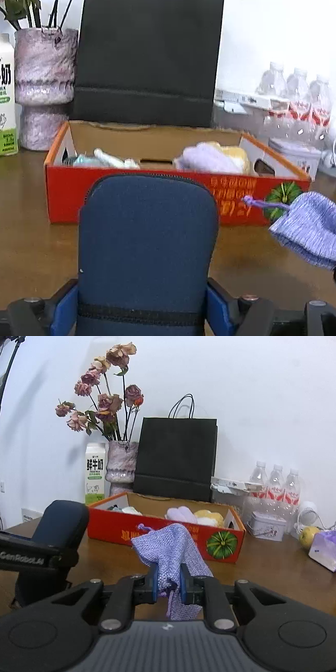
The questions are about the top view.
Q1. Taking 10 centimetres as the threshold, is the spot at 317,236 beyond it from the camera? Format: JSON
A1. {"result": true}

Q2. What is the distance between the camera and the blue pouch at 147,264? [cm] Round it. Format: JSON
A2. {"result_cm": 13}

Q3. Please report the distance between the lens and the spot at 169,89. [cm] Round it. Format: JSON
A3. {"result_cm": 55}

